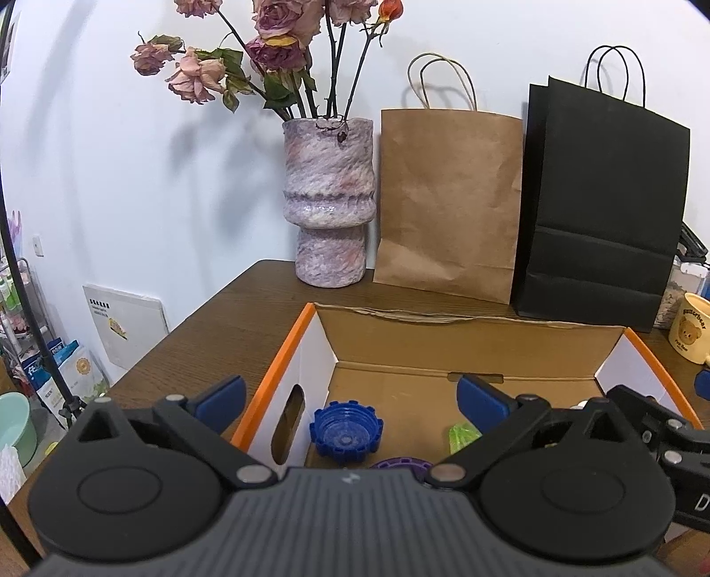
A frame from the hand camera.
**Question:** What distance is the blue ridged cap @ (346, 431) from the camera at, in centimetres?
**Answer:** 23.1 centimetres.

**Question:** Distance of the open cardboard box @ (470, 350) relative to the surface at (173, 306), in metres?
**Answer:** 0.743 metres.

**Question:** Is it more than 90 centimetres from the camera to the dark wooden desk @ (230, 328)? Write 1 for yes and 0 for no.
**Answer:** 0

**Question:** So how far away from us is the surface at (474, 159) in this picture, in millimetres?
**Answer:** 407 millimetres.

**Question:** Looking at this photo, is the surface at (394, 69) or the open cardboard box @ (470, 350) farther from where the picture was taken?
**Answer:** The surface at (394, 69).

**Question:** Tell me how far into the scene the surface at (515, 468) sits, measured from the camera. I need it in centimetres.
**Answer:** 5.7 centimetres.

